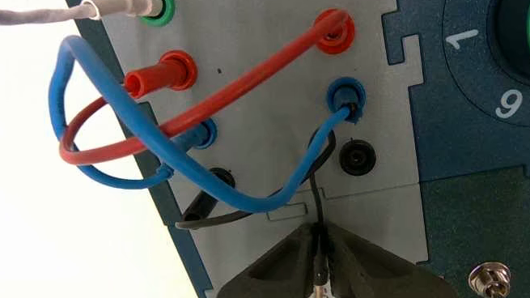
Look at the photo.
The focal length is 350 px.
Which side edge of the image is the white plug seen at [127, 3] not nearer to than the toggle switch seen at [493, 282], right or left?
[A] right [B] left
A
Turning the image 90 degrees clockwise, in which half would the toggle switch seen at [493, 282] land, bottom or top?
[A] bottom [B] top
A
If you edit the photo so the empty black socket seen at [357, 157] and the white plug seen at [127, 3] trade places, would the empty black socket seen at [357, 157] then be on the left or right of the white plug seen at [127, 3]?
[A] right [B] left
B
